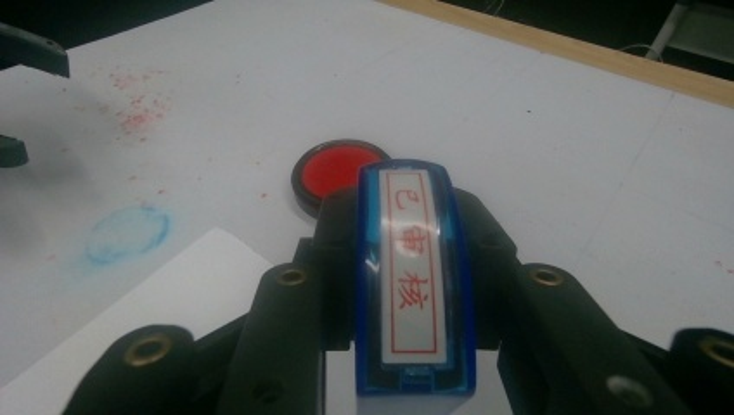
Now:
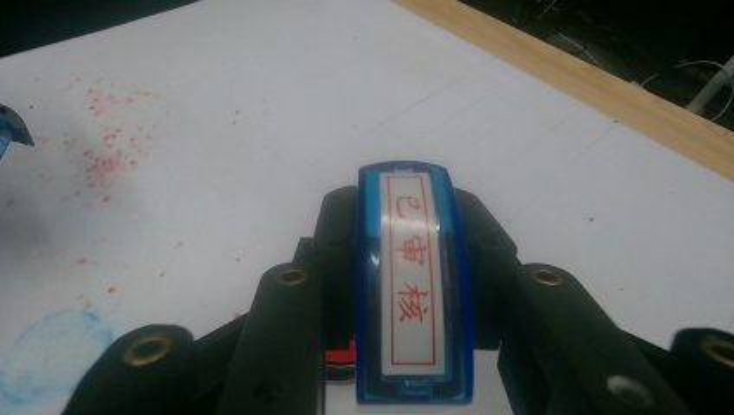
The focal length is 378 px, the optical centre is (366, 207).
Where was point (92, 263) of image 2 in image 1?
[141, 178]
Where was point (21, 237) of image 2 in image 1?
[79, 170]
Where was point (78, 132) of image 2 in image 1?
[109, 101]
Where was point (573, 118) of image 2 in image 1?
[509, 53]
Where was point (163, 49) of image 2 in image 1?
[167, 42]
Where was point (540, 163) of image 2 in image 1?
[487, 82]
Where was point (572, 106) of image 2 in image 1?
[507, 46]
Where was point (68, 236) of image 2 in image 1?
[117, 164]
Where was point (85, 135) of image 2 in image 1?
[115, 103]
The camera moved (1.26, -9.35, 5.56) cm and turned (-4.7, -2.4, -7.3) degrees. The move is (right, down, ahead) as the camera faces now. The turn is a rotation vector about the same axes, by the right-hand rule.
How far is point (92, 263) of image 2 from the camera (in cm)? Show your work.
Match in image 1: (141, 178)
Lens distortion: small
Corrected for the turn = (141, 178) rotated by (4.7, 2.4, 7.3) degrees = (167, 120)
Disparity in y = 120 - 263 = -143 px
Pixels from centre = 120 - 207 = -87 px
Depth = (focal length * move down - pixels from centre * move ahead) / disparity = (378 * (-9.35) - (-87) * 5.56) / (-143) = (-3534.3 - (-483.72)) / (-143) = -3050.58 / (-143) = 21.3 cm
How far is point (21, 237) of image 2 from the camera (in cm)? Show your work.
Match in image 1: (79, 170)
Lens distortion: small
Corrected for the turn = (79, 170) rotated by (4.7, 2.4, 7.3) degrees = (108, 105)
Disparity in y = 105 - 237 = -132 px
Pixels from centre = 105 - 207 = -102 px
Depth = (focal length * move down - pixels from centre * move ahead) / disparity = (378 * (-9.35) - (-102) * 5.56) / (-132) = (-3534.3 - (-567.12)) / (-132) = -2967.18 / (-132) = 22.5 cm
